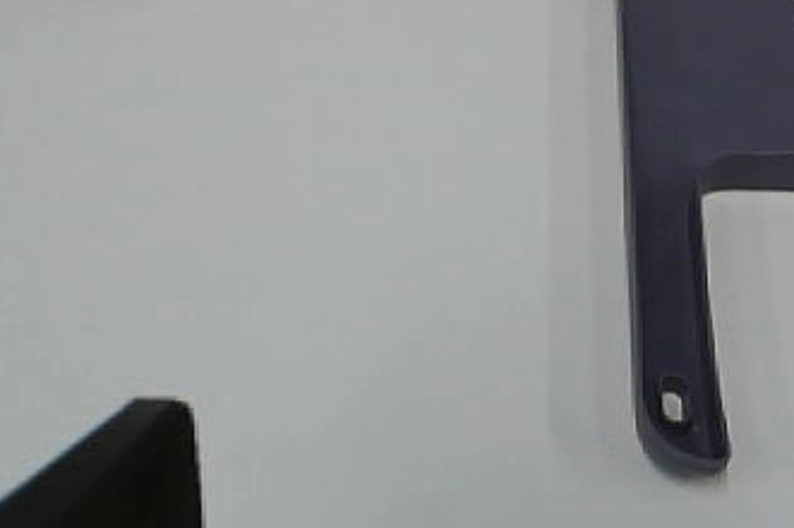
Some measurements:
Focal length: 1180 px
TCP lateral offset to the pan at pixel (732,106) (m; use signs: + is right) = 0.09
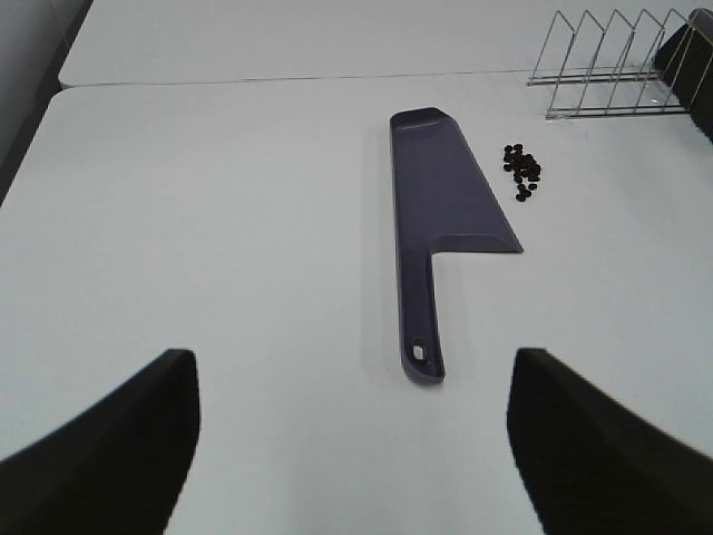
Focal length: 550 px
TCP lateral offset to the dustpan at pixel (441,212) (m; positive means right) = 0.08
